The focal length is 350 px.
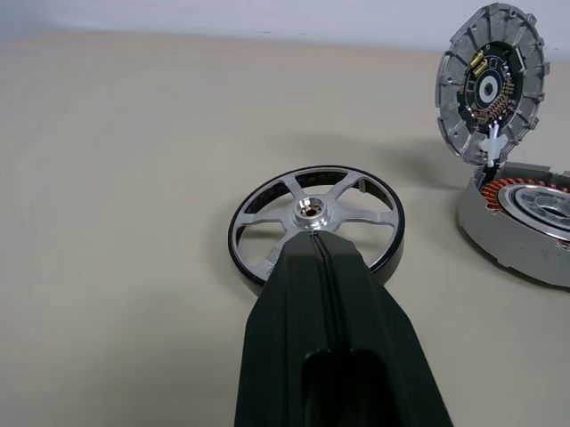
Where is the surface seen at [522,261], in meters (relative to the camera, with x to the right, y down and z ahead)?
(0.118, 0.023, 0.171)

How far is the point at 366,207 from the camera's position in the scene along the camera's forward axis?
0.708 feet

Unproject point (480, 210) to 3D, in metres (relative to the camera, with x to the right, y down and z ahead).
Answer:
(0.105, -0.003, 0.186)

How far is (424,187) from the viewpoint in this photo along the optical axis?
241 mm

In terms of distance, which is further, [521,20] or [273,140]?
[273,140]

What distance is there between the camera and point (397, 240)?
5.89 inches

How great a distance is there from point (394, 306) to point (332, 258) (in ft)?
0.05

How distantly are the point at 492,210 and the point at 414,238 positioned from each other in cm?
4.2

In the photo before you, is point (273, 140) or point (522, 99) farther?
point (273, 140)

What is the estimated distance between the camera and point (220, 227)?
19.8 cm

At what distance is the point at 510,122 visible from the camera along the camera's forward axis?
22.1 cm

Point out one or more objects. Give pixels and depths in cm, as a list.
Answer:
- spoked rotor [316, 220]: 15.5 cm

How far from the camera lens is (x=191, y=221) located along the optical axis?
20.2 centimetres

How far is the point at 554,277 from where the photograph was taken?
164mm

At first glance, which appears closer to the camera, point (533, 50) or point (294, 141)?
point (533, 50)

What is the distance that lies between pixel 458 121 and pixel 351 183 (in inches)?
3.32

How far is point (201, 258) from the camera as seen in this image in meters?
0.18
